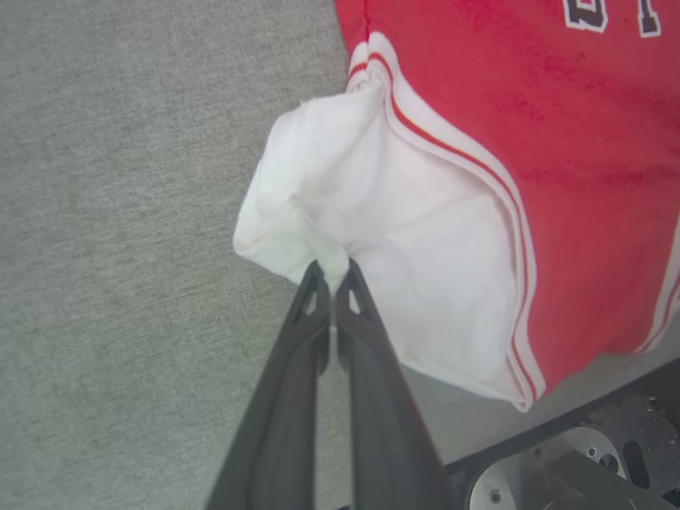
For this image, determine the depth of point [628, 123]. approx. 15 cm
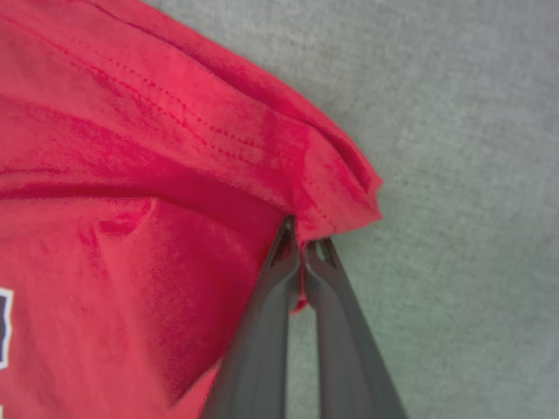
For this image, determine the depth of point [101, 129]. approx. 9 cm
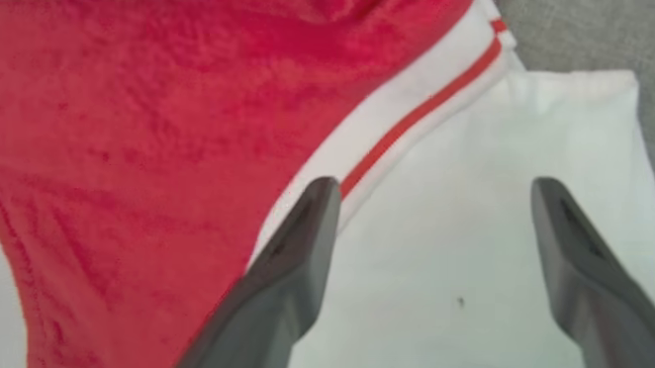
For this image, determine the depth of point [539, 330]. approx. 13 cm
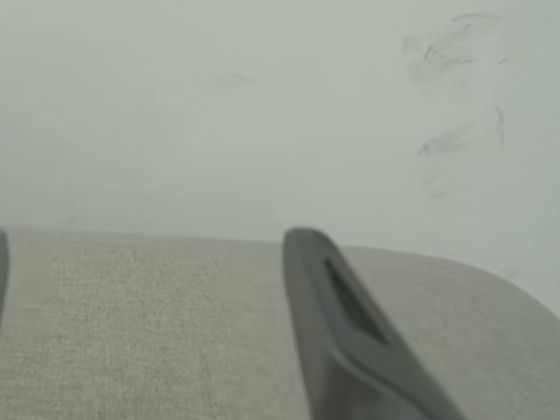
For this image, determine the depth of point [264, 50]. approx. 63 cm
